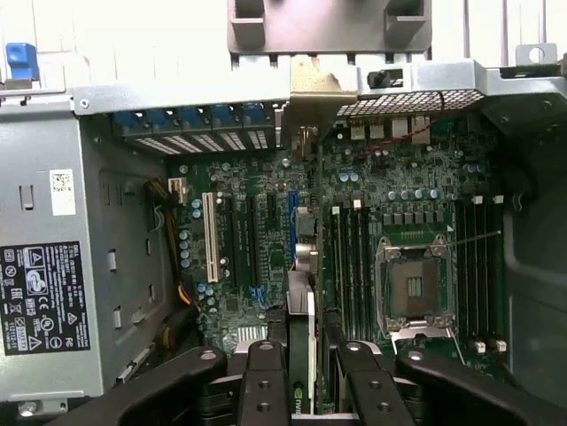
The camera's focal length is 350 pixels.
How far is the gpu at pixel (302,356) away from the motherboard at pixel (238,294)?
22.2 centimeters
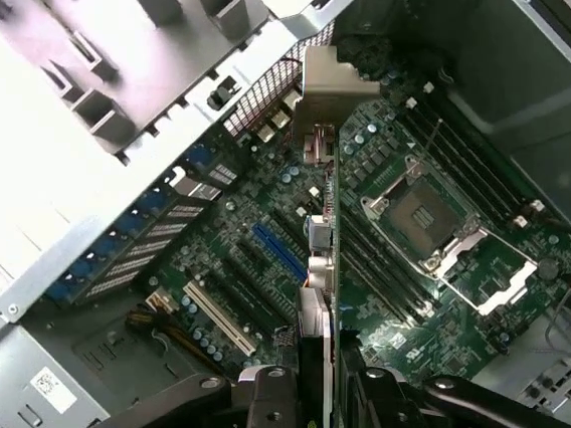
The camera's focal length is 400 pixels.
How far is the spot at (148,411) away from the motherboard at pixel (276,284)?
28.1 centimeters
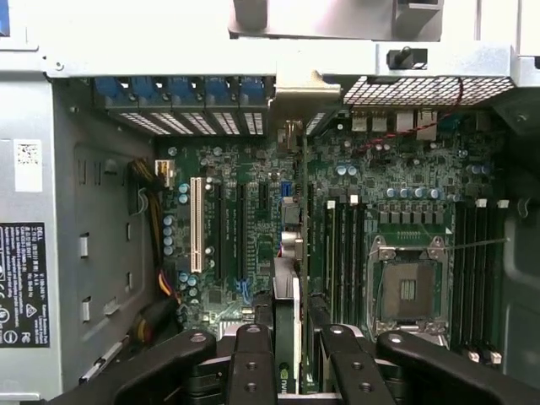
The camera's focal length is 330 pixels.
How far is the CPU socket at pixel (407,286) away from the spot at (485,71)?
21.1 centimeters
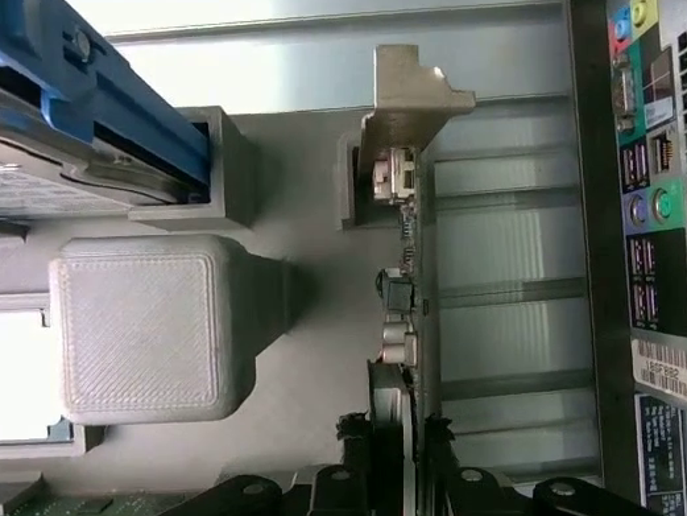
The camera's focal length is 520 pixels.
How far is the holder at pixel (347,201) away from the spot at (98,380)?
11.5 centimeters
